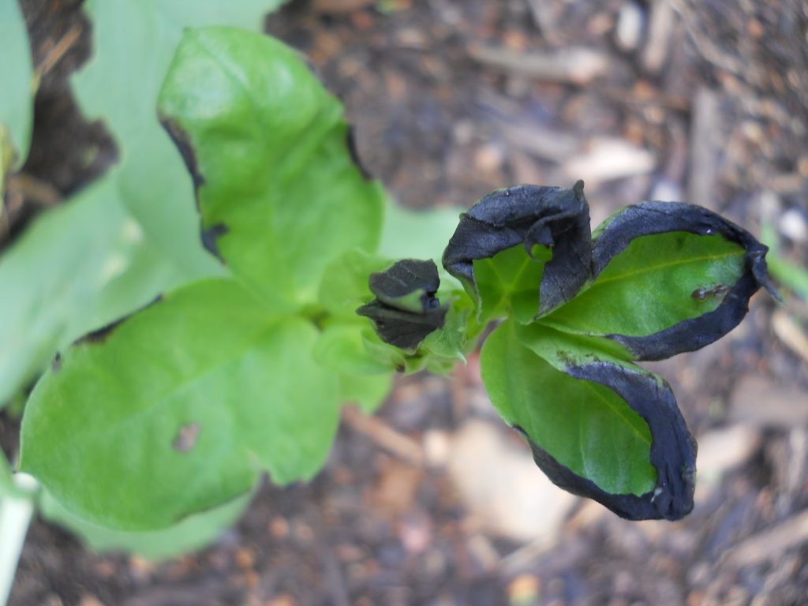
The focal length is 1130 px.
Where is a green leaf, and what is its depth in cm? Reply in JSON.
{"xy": [180, 410], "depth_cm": 19.9}
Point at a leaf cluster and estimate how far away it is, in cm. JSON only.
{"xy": [592, 330], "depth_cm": 16.8}
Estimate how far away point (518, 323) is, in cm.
17.5
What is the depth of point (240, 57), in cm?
18.9
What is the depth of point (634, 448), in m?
0.164
